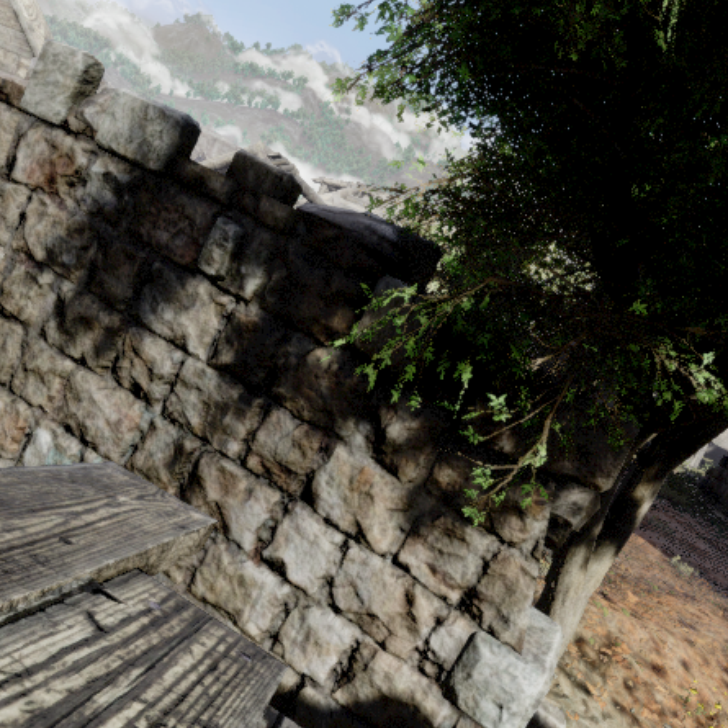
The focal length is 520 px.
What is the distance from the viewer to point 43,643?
0.90 m

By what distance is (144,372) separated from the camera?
10.1 ft

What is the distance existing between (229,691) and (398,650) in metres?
1.88

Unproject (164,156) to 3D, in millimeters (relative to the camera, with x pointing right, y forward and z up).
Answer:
(-1139, 3010, 1175)

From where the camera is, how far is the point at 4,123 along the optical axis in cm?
338

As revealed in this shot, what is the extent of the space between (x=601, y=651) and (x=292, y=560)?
3.50 meters

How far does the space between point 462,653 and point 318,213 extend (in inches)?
94.5

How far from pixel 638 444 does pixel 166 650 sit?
312 cm

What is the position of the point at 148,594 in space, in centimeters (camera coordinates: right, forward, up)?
(-52, 123, -56)

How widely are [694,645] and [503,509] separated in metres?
4.49

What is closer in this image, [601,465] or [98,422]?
[601,465]

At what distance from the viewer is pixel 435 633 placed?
8.55ft

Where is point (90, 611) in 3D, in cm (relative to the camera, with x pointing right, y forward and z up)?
(-57, 106, -52)

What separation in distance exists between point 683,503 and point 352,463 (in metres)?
13.1

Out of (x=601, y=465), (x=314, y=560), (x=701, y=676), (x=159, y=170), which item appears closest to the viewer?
(x=601, y=465)

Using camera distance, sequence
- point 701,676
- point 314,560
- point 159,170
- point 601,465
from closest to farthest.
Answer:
point 601,465 < point 314,560 < point 159,170 < point 701,676

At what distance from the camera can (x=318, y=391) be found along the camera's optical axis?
279 cm

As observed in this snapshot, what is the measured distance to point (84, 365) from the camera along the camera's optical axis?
3.19 m

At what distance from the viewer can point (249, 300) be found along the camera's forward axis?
2.91 m

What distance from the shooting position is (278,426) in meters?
2.86

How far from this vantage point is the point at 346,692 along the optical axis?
2.74 metres

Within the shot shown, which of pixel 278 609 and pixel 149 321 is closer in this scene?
pixel 278 609

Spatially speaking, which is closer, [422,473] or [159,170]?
[422,473]
